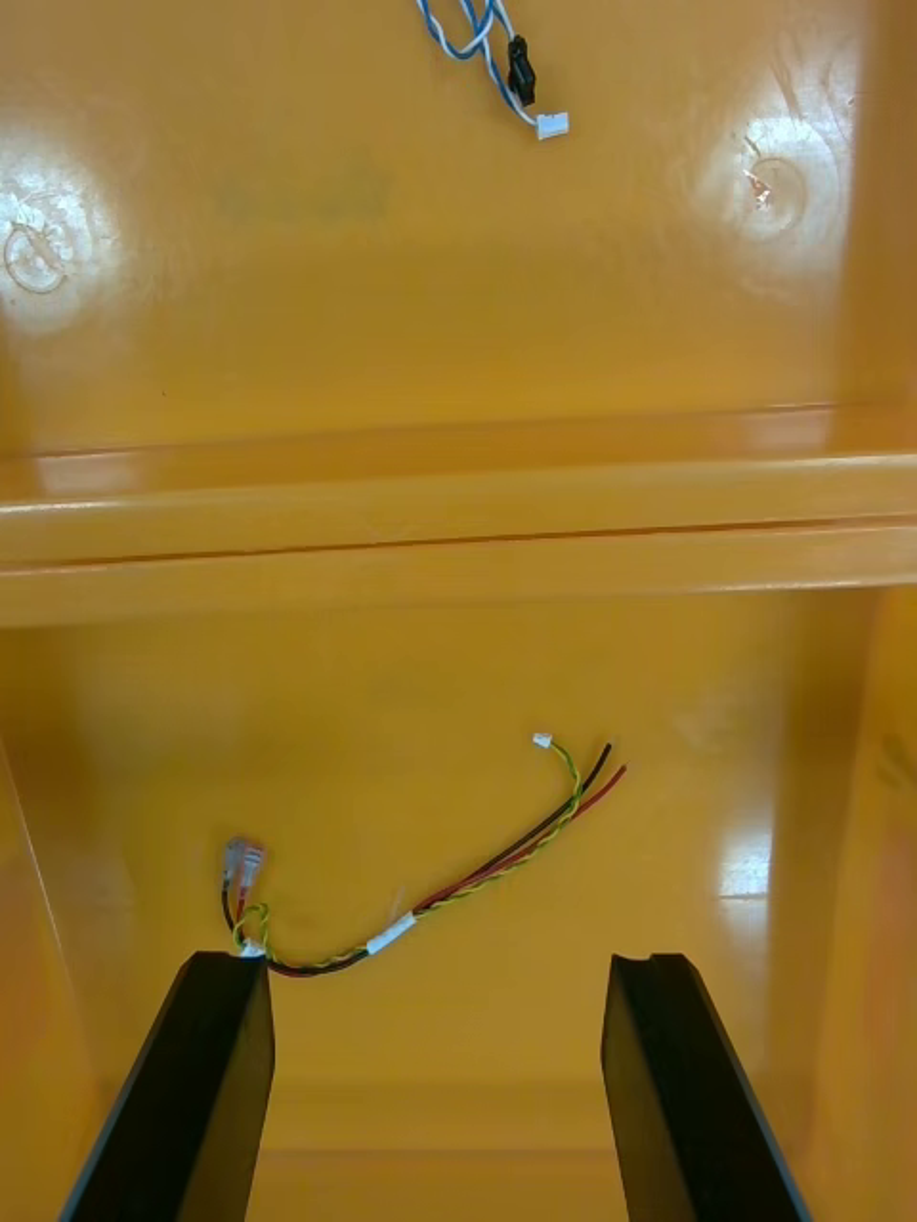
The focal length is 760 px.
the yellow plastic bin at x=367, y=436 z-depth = 9 in
